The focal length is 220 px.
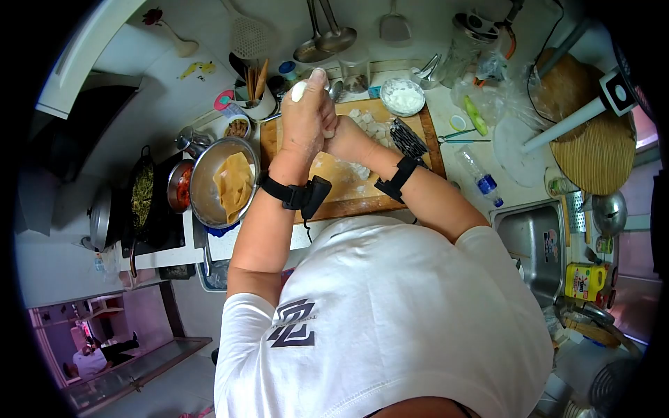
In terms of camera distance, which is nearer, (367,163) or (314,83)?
(314,83)

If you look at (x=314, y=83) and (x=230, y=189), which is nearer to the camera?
(x=314, y=83)

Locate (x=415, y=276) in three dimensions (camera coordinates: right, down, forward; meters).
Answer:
(0.078, 0.055, 0.213)

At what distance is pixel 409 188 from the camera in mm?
328

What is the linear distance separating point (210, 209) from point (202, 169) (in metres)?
0.147

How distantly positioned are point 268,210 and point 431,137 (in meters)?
0.543

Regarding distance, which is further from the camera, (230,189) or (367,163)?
(230,189)

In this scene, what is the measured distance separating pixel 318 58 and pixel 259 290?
65.6 centimetres

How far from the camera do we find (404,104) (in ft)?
1.827

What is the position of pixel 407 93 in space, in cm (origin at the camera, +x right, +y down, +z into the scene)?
(20.5, -40.7, 55.5)

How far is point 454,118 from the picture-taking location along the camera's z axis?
23.72 inches

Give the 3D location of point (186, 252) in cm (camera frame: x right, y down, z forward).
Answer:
(-64.7, 11.8, 72.1)

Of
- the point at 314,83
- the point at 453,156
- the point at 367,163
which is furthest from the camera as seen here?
the point at 453,156

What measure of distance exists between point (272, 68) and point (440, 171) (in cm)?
66.3

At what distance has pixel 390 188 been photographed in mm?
358

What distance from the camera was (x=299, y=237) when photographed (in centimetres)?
65.6

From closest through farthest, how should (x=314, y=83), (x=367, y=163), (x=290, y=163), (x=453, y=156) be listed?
(x=314, y=83)
(x=290, y=163)
(x=367, y=163)
(x=453, y=156)

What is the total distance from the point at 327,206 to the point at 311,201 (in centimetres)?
28.6

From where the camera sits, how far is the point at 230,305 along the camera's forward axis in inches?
9.70

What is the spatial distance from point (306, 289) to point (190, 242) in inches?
28.35

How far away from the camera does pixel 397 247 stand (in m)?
0.254

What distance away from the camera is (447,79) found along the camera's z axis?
0.572m

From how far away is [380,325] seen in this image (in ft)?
0.594
